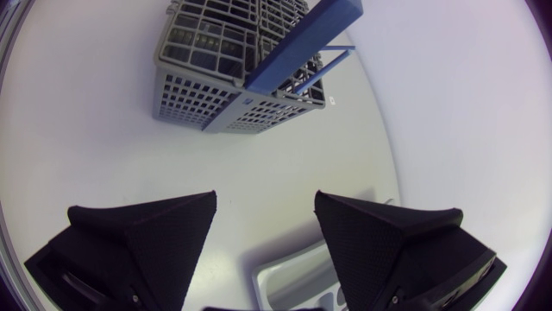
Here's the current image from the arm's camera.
<question>The basket at column 233, row 70 — depth? Roughly is fine.</question>
<answer>13 centimetres.</answer>
<question>In this picture, how far from the camera is the tray at column 293, row 276? Roughly is fine.</question>
<answer>25 centimetres.</answer>
<question>Looking at this photo, is point column 178, row 215 or point column 380, row 173 farther from where the picture was taken?</question>
<answer>Point column 380, row 173.</answer>
<question>Going by depth from the camera, is point column 324, row 261 the nearer one relative to point column 327, row 231?</question>
<answer>No.</answer>
<question>What's the camera's distance to point column 341, row 200? Roughly is fine.</question>
<answer>8 centimetres.</answer>
